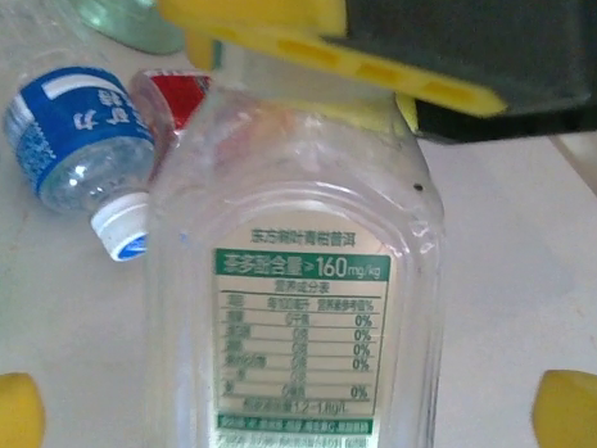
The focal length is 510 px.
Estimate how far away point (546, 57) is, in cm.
6.8
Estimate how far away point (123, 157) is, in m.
0.241
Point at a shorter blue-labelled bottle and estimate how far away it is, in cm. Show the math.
Location: (78, 137)
Edge pixels: (10, 145), (117, 79)
Apparent size = √((117 − 10)² + (145 − 79)²) = 126 px
True size ≈ 6.0 cm
Distance = focal length × true size / apparent size = 510 × 6.0 / 126 = 24.3 cm
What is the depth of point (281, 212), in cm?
7.6
